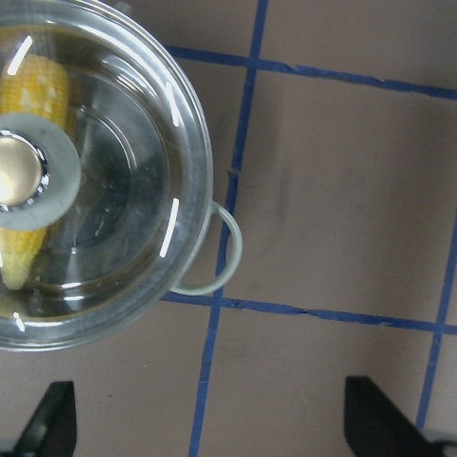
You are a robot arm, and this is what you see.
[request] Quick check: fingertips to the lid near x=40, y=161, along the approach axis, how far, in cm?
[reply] Approx. 9.1 cm.
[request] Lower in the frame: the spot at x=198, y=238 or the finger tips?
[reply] The finger tips.
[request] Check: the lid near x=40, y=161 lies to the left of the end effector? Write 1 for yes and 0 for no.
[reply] 1
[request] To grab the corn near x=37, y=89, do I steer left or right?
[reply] Left.
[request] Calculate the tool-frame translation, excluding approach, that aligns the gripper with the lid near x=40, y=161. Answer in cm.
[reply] 8.5 cm to the left / 8.5 cm up.
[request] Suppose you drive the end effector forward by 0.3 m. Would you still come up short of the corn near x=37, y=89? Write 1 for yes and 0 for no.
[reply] 0
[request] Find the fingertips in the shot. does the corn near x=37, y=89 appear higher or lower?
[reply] Higher.
